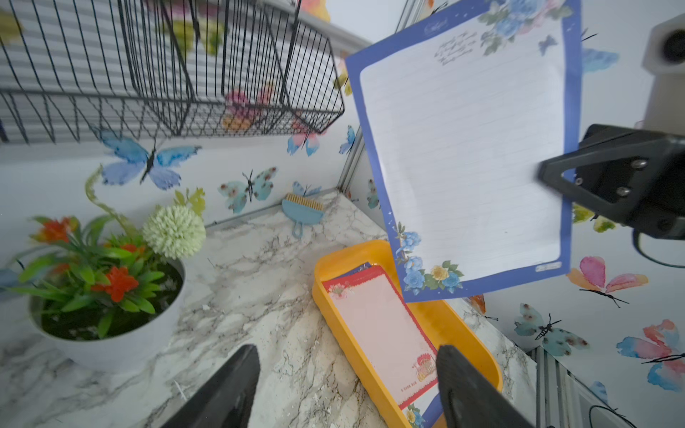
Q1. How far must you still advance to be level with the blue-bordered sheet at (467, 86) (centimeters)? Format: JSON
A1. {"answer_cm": 15.4}

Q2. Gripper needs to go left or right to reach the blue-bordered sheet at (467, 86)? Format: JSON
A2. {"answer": "right"}

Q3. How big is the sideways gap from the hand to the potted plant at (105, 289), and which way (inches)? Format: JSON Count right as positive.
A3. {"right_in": -8.7}

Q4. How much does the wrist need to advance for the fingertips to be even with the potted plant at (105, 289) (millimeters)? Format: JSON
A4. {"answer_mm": 107}

